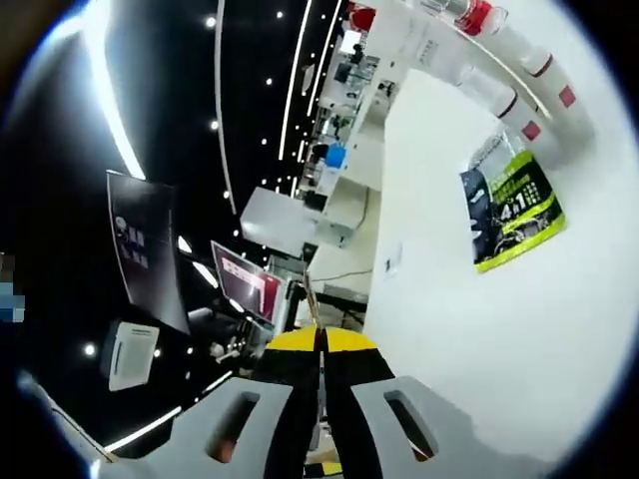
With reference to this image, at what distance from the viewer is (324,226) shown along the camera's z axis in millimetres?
4372

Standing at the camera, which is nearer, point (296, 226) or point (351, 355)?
point (351, 355)

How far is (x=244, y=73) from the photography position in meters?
2.63

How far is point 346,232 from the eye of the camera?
4353mm

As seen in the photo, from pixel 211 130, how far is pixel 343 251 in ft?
8.68

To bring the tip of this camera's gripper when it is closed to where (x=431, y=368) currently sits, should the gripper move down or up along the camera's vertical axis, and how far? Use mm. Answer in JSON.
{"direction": "down", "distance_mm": 98}

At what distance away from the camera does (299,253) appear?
4868mm

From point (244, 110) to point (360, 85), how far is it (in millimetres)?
2922

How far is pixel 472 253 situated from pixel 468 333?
0.290ft

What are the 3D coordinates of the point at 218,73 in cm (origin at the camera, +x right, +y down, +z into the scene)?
(-137.7, -217.3, 194.5)

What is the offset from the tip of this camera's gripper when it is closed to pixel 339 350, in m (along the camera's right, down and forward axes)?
(-0.003, -0.004, -0.044)

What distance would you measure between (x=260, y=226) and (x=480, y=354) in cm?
474.5

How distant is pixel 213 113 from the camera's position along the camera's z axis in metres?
2.43

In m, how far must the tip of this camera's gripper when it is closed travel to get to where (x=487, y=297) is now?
0.15

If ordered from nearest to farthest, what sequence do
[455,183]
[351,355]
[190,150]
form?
[351,355]
[455,183]
[190,150]

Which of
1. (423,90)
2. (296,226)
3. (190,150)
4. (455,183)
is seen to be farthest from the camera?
(296,226)

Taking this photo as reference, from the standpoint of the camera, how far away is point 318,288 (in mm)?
1873

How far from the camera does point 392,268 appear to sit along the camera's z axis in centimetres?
39.7

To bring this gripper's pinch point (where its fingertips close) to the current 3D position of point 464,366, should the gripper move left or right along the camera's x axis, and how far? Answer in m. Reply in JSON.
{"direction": "right", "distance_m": 0.128}

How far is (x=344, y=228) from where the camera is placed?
4301 millimetres

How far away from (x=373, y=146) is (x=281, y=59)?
311.6 centimetres

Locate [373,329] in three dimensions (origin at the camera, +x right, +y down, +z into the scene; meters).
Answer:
(0.103, 0.185, 0.377)

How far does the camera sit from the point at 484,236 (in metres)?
0.18

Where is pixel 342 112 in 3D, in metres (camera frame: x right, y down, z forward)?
(0.588, -3.332, 4.996)

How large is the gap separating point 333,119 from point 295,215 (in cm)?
293.8

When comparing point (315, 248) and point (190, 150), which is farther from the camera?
point (315, 248)

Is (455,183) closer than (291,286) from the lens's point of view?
Yes
